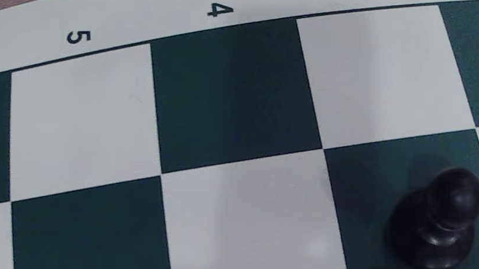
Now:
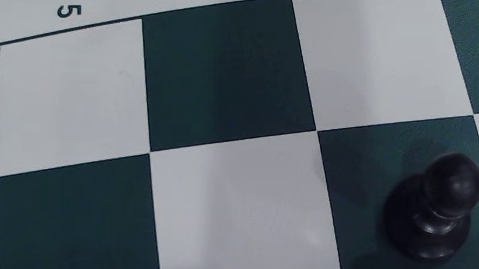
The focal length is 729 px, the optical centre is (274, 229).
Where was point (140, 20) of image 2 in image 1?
[148, 45]
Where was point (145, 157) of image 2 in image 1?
[156, 179]
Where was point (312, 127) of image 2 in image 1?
[318, 146]
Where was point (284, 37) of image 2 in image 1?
[289, 58]
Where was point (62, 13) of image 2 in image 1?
[72, 39]
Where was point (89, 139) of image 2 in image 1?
[102, 162]
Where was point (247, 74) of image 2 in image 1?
[254, 95]
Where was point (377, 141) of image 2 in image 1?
[382, 157]
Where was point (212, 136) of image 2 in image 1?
[221, 157]
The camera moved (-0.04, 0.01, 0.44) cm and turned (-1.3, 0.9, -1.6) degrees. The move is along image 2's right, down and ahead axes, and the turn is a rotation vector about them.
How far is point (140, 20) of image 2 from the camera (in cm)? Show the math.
In image 1: (148, 45)
Lens distortion: too large to triangulate
Depth ≈ 16.7 cm
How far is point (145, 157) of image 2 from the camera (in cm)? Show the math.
In image 1: (156, 179)
Lens distortion: small
Without the rotation = (156, 179) rotated by (1.3, -0.9, 1.6) degrees = (146, 159)
Shift in y = 159 - 157 = 2 px, too small to triangulate
Depth ≈ 15.6 cm
